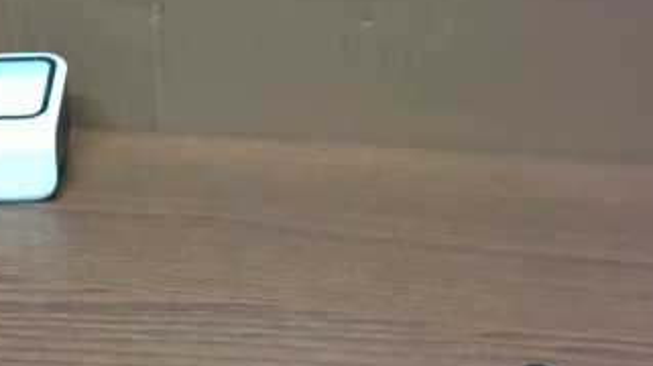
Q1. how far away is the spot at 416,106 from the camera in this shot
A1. 61.8 centimeters.

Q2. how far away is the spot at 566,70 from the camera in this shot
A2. 60.0 centimeters.

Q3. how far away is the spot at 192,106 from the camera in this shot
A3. 62.5 centimeters.

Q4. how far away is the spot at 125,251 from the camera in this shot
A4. 44.7 centimeters.

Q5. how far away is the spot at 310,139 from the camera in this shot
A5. 63.6 centimeters.

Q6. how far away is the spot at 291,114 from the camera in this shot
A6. 62.6 centimeters.

